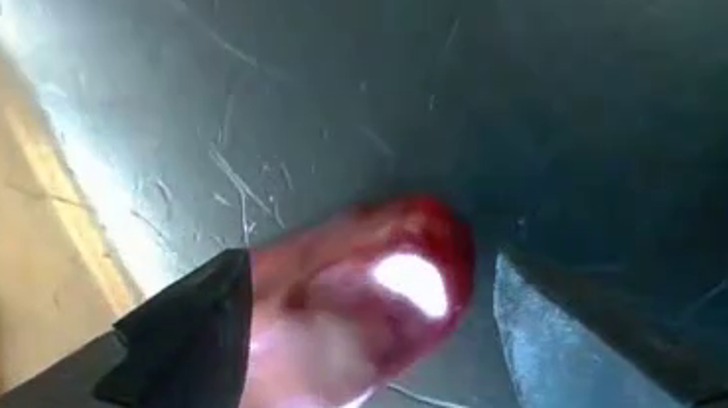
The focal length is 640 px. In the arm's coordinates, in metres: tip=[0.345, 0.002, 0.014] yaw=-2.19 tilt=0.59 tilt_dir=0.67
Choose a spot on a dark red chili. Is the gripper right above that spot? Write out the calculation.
Dark red chili: pixel (369, 306)
Going straight down, the gripper lands at: (398, 272)
Gap right in the image ≈ -0.004 m
Gap up in the image ≈ -0.007 m
Image right, in the arm's axes = (cos(yaw), sin(yaw)) = (cos(-2.19), sin(-2.19)) = (-0.580, -0.814)
Image up, in the arm's axes = (-sin(yaw), cos(yaw)) = (0.814, -0.580)
Move = gap right × image right + gap up × image up = -0.004 × (-0.580, -0.814) + (-0.007) × (0.814, -0.580) = (-0.003, 0.007) m
New position = tip + move = (0.345, 0.002) + (-0.003, 0.007) = (0.342, 0.009) m
Length of the move = √((-0.003)² + 0.007²) = 0.008 m
Lined up (within 0.02 m)? 0.008 < 0.02, so yes
